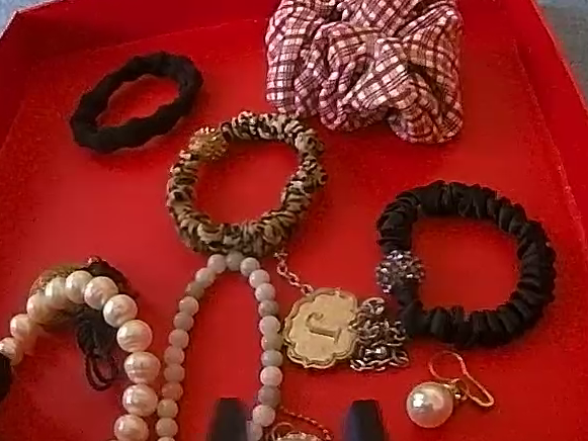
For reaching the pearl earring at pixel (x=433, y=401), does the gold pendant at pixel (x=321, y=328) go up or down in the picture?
down

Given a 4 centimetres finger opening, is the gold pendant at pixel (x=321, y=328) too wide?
no

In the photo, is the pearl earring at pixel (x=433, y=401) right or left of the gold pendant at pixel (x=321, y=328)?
right

